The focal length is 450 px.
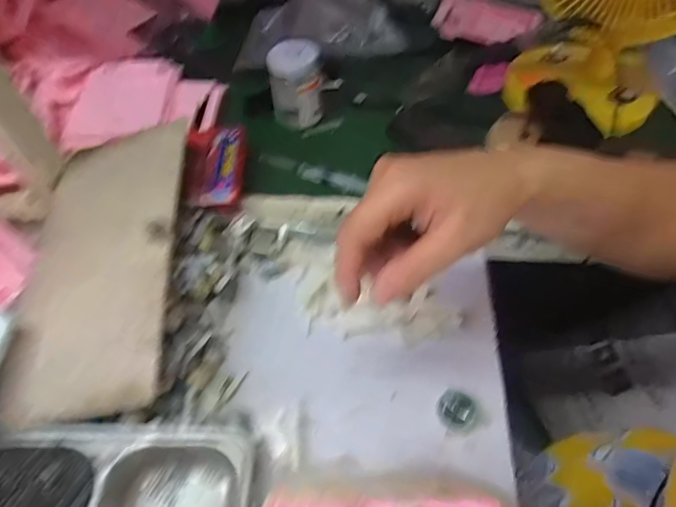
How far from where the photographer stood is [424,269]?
249mm

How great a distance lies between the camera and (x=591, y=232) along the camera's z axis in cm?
31.0

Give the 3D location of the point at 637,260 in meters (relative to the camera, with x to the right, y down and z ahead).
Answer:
(0.227, 0.005, 0.341)

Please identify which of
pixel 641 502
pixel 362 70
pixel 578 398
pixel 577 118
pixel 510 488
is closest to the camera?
pixel 510 488

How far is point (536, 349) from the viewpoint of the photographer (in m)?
0.939

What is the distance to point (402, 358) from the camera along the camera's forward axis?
41.2 cm

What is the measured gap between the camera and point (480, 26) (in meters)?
0.752

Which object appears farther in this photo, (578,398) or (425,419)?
(578,398)

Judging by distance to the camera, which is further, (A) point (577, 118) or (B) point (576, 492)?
(A) point (577, 118)

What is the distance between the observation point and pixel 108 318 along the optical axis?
0.362m

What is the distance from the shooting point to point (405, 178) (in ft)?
0.810

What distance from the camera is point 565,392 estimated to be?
0.895 meters

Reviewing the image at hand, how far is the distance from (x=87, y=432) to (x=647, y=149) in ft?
2.174

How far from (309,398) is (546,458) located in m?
0.260

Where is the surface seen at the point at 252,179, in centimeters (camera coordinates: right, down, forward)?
(-10.7, -9.2, 56.0)

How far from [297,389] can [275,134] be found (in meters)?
0.415

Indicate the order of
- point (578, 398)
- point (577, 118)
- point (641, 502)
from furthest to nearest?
point (578, 398) → point (577, 118) → point (641, 502)

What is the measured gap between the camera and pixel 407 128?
57.8cm

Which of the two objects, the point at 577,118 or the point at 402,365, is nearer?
the point at 402,365

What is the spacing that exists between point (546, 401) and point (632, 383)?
21.4 centimetres

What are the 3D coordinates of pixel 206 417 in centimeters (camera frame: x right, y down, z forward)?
(-10.9, 13.5, 37.1)

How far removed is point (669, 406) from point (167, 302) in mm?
772

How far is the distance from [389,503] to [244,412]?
0.142 m
